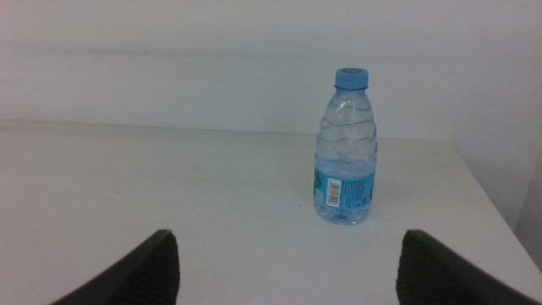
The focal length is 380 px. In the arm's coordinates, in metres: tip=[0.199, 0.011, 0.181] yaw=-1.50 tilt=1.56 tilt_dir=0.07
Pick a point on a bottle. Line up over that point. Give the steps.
Bottle: pixel (347, 147)
Where the gripper would land: below the picture
Gap right in the picture ≈ 0.069 m
Gap up in the picture ≈ 0.260 m
Picture right, in the arm's axes = (cos(yaw), sin(yaw)) = (cos(-1.50), sin(-1.50)) = (0.071, -0.997)
Picture up, in the arm's axes = (-sin(yaw), cos(yaw)) = (0.997, 0.071)
Move = gap right × picture right + gap up × picture up = 0.069 × (0.071, -0.997) + 0.260 × (0.997, 0.071) = (0.264, -0.050) m
Target = tip + move = (0.199, 0.011) + (0.264, -0.050) = (0.463, -0.039) m
Distance to move = √(0.264² + (-0.050)²) = 0.269 m
Lined up before moving (within 0.02 m)? 0.269 ≥ 0.02, so no
